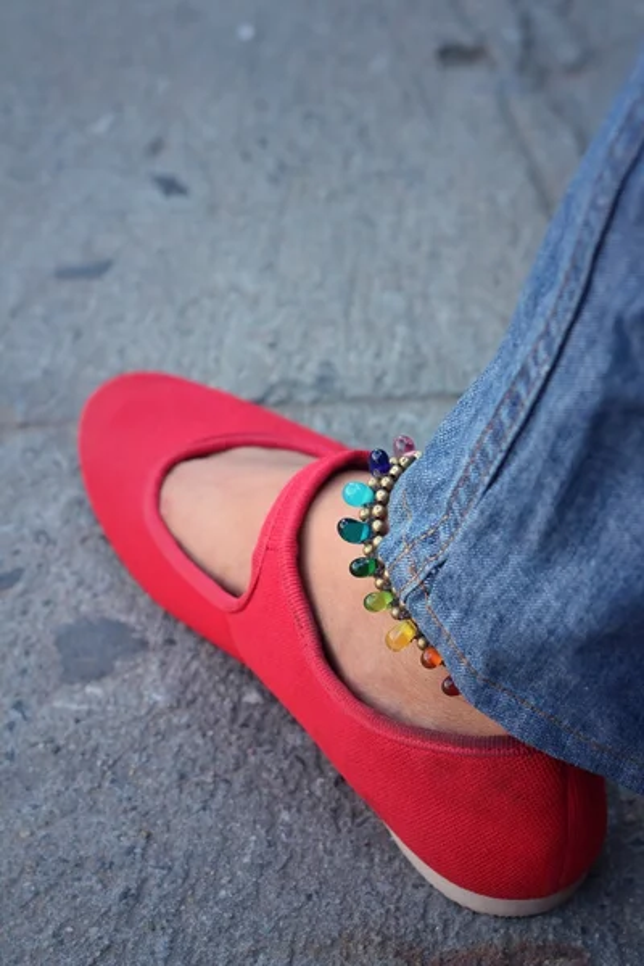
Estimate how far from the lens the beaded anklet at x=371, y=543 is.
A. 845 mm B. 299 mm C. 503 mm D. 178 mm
C.
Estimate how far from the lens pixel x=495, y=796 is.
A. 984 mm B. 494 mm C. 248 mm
B.
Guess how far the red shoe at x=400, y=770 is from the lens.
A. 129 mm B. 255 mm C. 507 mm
C.
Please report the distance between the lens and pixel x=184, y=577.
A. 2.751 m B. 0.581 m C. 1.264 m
B.
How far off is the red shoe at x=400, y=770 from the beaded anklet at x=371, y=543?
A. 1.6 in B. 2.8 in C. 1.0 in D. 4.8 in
B.
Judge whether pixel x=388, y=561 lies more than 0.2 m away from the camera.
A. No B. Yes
B.
